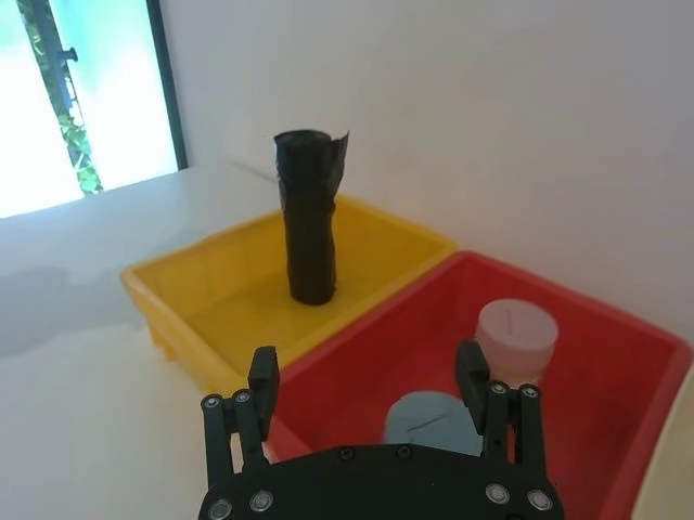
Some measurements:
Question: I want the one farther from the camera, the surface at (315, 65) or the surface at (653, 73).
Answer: the surface at (315, 65)

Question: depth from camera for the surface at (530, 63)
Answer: 32.3 cm

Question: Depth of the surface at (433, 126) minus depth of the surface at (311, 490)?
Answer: 30.1 cm

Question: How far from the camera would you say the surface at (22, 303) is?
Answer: 45.5 cm

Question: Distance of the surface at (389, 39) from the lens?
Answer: 40.3 cm

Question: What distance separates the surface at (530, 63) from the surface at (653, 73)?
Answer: 8.2 cm

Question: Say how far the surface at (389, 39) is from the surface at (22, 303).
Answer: 47.0 cm

